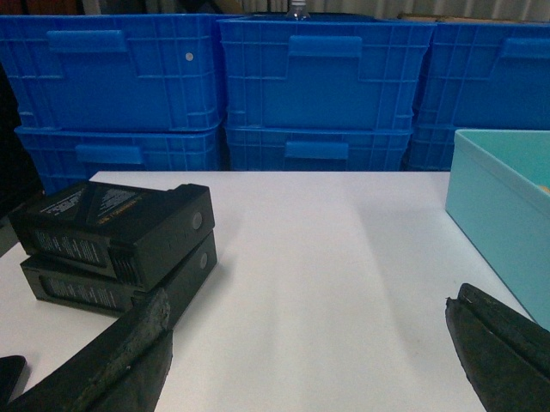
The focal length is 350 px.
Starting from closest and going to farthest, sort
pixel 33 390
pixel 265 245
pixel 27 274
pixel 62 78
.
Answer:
pixel 33 390
pixel 27 274
pixel 265 245
pixel 62 78

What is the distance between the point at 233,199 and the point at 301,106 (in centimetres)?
19.6

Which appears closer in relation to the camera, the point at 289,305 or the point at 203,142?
the point at 289,305

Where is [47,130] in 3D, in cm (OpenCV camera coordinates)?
(-37.3, -13.5, 54.2)

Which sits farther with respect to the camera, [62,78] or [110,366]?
[62,78]

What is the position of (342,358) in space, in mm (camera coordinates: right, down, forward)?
(43, 107, 258)

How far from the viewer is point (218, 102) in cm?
55.8

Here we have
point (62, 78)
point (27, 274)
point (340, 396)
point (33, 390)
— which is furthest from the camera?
point (62, 78)

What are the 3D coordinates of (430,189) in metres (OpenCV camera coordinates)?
(0.211, -0.037, 0.499)

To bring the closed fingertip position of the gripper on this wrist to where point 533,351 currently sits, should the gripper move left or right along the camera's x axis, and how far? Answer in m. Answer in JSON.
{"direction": "right", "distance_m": 0.044}

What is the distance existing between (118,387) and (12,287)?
331 millimetres

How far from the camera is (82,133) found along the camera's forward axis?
53.8 centimetres

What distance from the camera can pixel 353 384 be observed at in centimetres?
23.9

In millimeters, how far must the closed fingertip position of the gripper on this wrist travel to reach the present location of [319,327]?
197

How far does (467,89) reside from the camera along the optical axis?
0.56 m

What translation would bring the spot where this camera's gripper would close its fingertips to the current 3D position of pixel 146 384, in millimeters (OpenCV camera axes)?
(-43, 20, -14)

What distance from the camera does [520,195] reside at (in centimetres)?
29.4

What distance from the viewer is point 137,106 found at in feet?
1.70

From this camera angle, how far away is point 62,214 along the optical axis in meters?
0.27

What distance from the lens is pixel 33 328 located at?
27.9 cm

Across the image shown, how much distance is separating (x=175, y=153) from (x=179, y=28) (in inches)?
6.97

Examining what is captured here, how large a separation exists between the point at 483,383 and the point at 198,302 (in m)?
0.25

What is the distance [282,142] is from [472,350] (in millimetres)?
514

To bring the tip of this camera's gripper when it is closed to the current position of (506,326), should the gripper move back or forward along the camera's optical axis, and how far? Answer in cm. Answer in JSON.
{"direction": "back", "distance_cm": 2.0}

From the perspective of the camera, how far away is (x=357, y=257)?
0.37 meters

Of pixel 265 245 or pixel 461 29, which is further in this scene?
pixel 461 29

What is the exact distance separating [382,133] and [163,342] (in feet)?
1.75
